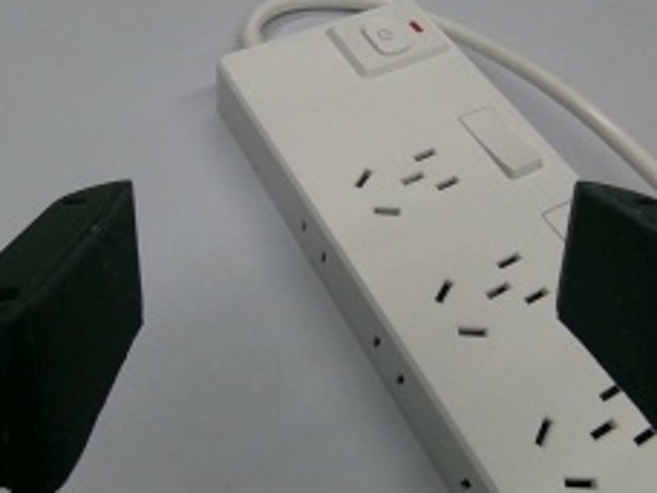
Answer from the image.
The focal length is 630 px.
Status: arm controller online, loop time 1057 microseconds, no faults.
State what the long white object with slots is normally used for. It is used to supply electricity to several plugged-in devices at once.
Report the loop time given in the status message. 1057 microseconds
Along the viewing direction, how far away is the main switch seen at (390, 41)? About 227mm.
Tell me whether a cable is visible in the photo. Yes, a cable is visible.
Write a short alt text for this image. White power strip between dark gripper fingers
Camera-to-surface at (7, 220) range? About 207mm.
Say which is nearer to the lens: the surface at (304, 387) or the surface at (511, 113). The surface at (304, 387).
The surface at (574, 105) and the surface at (208, 347): which is further from the camera? The surface at (574, 105).
